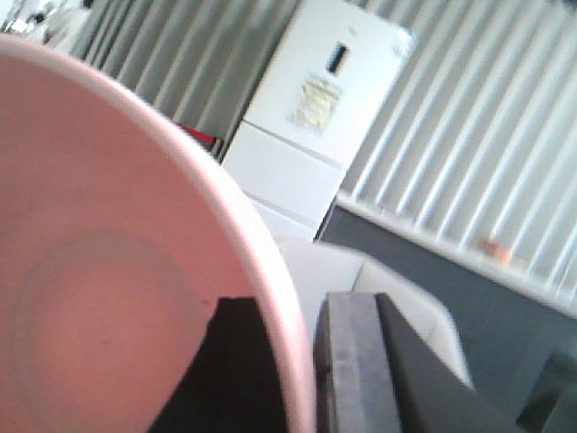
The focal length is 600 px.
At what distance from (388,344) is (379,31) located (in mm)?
2988

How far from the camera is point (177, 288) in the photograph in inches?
5.90

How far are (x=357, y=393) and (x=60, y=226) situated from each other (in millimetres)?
94

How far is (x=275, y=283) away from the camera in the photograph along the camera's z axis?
0.092 meters

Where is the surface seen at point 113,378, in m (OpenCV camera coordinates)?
(-0.044, 0.040, 0.155)

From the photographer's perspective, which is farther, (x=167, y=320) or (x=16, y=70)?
(x=167, y=320)

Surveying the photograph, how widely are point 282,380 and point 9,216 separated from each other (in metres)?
0.094

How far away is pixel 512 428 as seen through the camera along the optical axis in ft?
0.253

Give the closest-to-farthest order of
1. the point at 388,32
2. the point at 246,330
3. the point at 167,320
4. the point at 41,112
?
the point at 246,330, the point at 41,112, the point at 167,320, the point at 388,32

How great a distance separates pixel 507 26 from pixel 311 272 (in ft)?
10.263

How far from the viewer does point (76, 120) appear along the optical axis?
0.410 ft

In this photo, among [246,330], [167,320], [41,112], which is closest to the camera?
[246,330]

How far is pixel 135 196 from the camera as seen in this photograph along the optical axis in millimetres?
140

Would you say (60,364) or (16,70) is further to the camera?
(60,364)

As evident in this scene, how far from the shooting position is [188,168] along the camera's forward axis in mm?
97

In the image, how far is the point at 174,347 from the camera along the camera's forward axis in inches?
5.97

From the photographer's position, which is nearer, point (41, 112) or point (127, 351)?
point (41, 112)

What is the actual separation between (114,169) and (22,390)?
0.066 meters

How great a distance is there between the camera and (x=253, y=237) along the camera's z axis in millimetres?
93

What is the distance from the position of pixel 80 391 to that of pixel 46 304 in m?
0.024

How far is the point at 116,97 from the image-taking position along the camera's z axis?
0.101m

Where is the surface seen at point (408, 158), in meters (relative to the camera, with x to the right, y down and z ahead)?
(0.739, -0.356, 3.710)

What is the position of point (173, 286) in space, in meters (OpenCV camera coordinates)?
(-0.028, 0.017, 0.150)
